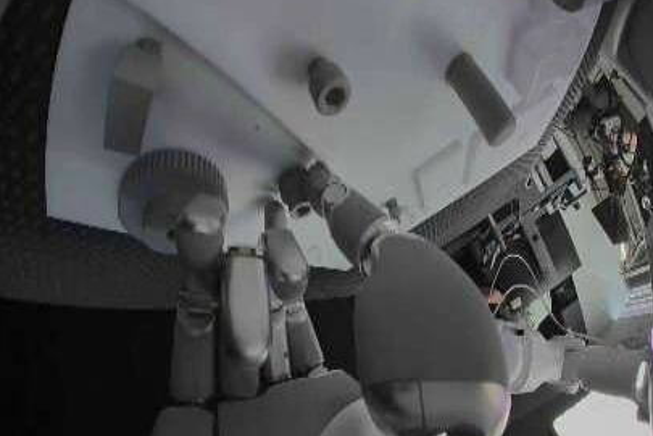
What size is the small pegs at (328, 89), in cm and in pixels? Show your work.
Physical span ≈ 1.6 cm
Edges: (328, 60), (328, 115)
Span in pixels = 115 - 60 = 55 px
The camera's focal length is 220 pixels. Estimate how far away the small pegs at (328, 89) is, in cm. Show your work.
Depth = focal length · physical span / span in pixels = 220 · 1.6 / 55 = 6.4 cm
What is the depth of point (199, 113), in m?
0.076
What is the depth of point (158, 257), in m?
0.150
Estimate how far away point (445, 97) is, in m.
0.105
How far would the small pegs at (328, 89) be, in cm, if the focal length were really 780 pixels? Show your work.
Depth = focal length · physical span / span in pixels = 780 · 1.6 / 55 = 22.7 cm
